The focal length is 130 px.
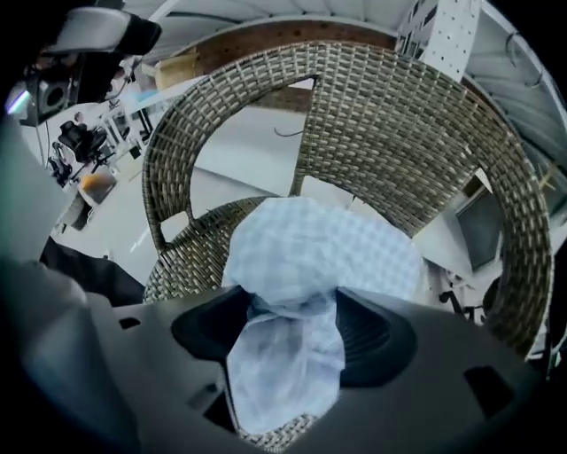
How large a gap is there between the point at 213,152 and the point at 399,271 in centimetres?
125.2

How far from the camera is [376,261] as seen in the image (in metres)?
0.17

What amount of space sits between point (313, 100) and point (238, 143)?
0.91m

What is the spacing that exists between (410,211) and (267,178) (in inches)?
25.85

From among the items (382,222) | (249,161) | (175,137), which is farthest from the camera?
(249,161)

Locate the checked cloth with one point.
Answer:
(310, 238)

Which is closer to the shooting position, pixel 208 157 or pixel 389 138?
pixel 389 138

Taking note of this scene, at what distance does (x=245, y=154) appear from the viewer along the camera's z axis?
81.1cm

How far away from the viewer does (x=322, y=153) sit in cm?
21.4

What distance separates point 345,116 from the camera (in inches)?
6.50

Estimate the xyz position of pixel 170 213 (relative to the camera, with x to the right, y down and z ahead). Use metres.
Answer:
(-0.192, -0.017, 0.176)

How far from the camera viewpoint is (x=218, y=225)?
22.4 centimetres

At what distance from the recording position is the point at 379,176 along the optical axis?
0.617 ft

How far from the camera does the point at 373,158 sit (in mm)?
181

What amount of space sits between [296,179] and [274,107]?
44.06 inches

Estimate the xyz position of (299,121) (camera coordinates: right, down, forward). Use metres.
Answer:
(0.078, -0.734, 0.823)

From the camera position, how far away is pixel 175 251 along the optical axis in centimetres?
17.9

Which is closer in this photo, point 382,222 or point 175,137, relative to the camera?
point 175,137
